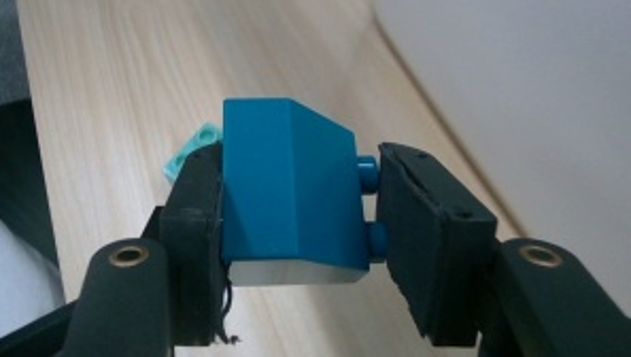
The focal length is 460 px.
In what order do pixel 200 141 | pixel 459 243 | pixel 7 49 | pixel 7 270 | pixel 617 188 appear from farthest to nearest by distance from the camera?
pixel 7 49 > pixel 7 270 > pixel 200 141 > pixel 617 188 > pixel 459 243

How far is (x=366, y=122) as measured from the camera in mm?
236

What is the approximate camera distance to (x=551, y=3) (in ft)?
0.440

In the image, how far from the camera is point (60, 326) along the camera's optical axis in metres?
0.064

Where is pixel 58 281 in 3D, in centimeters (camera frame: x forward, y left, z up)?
(23.4, 13.6, -5.5)

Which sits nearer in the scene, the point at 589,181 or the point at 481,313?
the point at 481,313

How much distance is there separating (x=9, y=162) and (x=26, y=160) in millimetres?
11

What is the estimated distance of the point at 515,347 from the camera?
0.231 feet

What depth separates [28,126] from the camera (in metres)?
0.315

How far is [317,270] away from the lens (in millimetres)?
85

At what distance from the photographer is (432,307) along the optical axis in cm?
7.9

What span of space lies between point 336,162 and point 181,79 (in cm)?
18.0

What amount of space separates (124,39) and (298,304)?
183mm

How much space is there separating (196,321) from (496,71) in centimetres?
14.3

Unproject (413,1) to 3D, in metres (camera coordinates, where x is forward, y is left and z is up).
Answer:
(0.206, -0.043, 0.079)

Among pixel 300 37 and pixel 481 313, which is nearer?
pixel 481 313

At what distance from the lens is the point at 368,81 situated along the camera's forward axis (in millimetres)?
247

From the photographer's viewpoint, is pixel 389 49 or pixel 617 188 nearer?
pixel 617 188

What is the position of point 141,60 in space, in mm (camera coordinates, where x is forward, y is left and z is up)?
(252, 100, 68)

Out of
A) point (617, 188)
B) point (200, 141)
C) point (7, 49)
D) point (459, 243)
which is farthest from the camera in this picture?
point (7, 49)

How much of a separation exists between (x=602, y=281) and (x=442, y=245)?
0.123 metres

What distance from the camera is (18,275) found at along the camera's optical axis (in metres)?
0.228

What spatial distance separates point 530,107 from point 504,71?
0.015 meters
